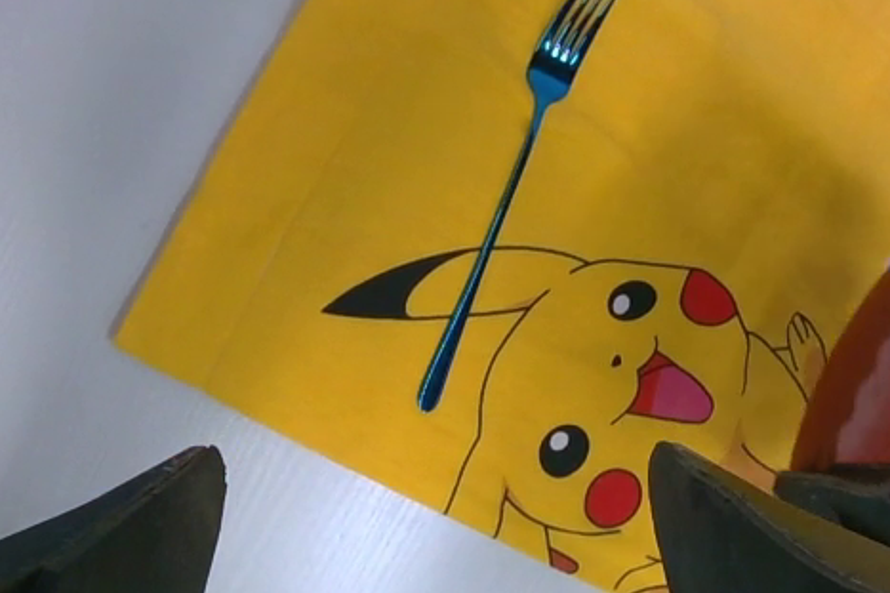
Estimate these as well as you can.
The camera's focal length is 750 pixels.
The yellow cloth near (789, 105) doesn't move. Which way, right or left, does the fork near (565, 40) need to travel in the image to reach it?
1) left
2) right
2) right
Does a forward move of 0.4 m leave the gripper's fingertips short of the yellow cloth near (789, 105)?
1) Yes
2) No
2) No
